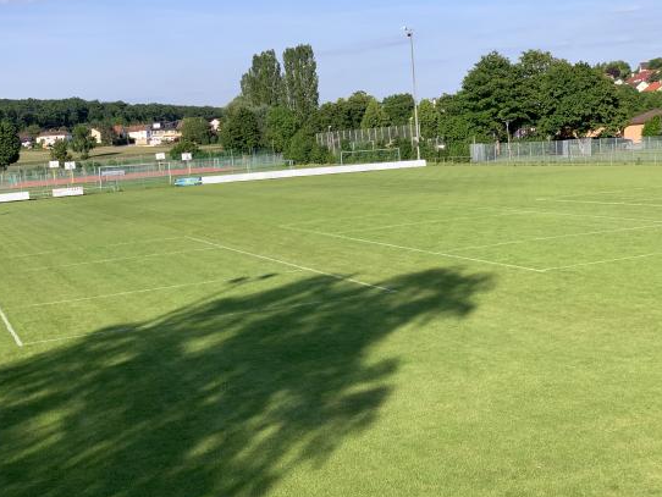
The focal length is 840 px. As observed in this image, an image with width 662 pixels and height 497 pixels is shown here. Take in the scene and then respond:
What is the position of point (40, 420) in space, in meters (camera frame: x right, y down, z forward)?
(-3.47, 2.06, 9.99)

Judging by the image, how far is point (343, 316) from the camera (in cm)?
1488

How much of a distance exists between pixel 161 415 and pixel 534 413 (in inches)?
168

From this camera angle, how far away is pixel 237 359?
12364 millimetres

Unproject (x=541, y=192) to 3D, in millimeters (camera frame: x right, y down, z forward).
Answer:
(9860, -2629, 39544)

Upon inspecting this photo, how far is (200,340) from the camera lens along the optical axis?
1372 cm

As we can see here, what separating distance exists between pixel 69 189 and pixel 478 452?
63586mm

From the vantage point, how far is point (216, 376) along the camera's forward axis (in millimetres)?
11492

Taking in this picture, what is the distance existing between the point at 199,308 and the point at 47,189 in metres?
65.2

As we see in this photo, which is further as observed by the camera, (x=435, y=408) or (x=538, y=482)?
(x=435, y=408)

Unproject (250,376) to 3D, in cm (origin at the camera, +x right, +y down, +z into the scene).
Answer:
(-108, 174, 1136)

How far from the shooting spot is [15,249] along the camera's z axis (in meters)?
28.9

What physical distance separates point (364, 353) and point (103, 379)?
12.2ft

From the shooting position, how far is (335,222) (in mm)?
31079

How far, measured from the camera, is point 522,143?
77962 millimetres

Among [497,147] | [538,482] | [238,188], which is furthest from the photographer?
[497,147]

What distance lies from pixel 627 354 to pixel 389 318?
4.39m

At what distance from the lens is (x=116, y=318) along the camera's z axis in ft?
52.1

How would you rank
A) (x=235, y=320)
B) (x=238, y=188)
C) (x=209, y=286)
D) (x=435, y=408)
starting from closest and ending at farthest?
1. (x=435, y=408)
2. (x=235, y=320)
3. (x=209, y=286)
4. (x=238, y=188)

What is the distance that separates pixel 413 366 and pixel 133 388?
3.75 meters

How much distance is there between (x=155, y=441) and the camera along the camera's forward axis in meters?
8.98

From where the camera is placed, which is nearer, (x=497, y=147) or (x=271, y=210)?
(x=271, y=210)

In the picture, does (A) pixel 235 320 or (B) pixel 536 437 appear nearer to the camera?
(B) pixel 536 437
